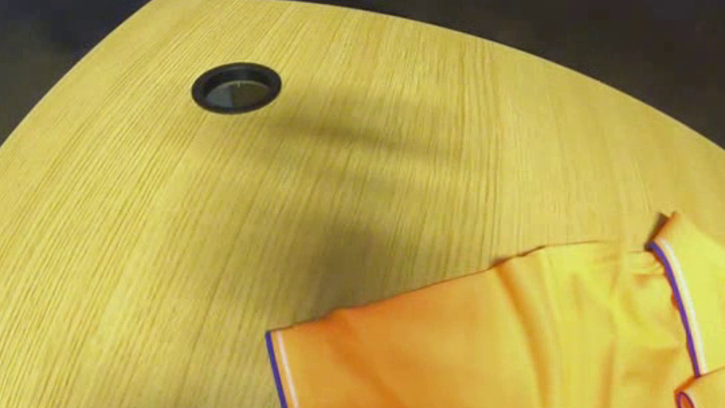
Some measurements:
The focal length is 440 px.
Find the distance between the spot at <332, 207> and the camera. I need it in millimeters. 208 millimetres
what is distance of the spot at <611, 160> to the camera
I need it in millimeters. 265 millimetres
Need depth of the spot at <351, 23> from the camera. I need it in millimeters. 322 millimetres
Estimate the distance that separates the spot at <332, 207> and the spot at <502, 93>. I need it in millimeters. 169 millimetres
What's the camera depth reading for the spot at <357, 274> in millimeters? 187 millimetres
